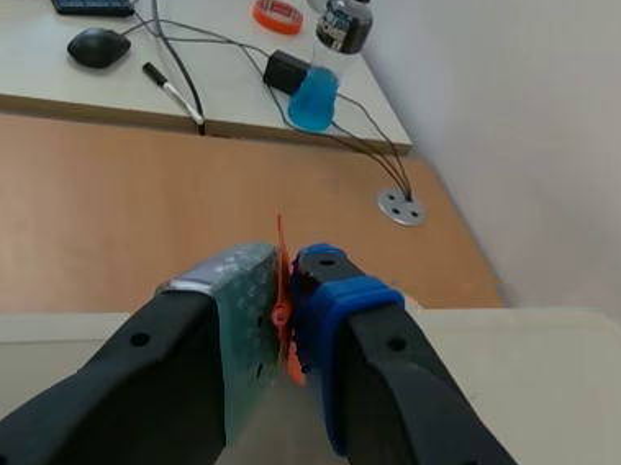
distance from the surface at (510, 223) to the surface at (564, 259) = 11 cm
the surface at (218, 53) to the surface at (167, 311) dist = 97 cm
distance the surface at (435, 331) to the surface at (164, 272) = 35 cm
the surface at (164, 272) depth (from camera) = 68 cm
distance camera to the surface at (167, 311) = 10 cm
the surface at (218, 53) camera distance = 101 cm
